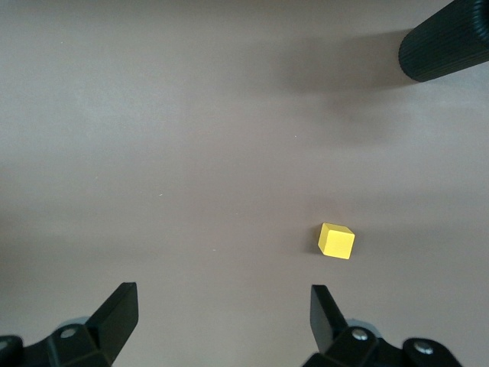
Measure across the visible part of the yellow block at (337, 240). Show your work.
Real size ≈ 6.1 cm
Edges: (319, 237), (352, 244)
Size in the image = √((352 - 319)² + (244 - 237)²) = 34 px
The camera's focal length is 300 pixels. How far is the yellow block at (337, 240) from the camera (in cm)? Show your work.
Distance = focal length × real size / size in the image = 300 × 6.1 / 34 = 53.8 cm
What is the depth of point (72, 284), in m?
0.614
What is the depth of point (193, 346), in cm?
62.8
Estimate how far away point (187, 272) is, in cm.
60.3
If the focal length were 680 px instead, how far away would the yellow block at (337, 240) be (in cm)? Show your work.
Distance = focal length × real size / size in the image = 680 × 6.1 / 34 = 122.0 cm
